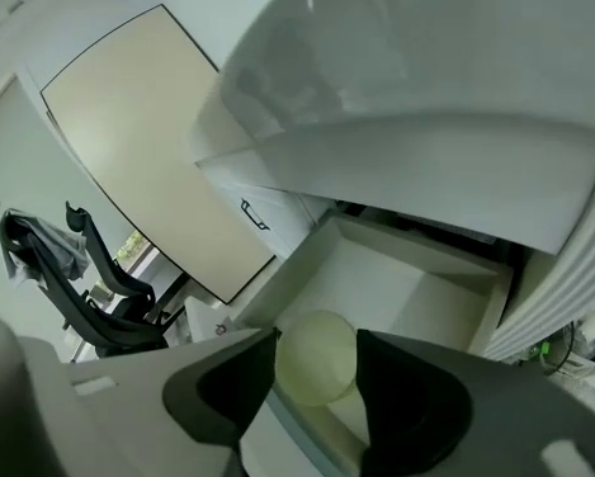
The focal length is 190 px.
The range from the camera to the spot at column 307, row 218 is 33.0 cm.
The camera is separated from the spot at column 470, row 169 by 7.3 cm.
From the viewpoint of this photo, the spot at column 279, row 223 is 46.8 cm away.
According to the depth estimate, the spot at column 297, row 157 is 19.2 cm from the camera.
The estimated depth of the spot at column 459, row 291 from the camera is 16.7 cm.
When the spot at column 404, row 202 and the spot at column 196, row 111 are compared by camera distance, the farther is the spot at column 196, row 111.
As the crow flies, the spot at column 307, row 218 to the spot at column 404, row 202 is 21.1 cm.
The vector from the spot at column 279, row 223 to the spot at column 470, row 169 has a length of 41.7 cm.
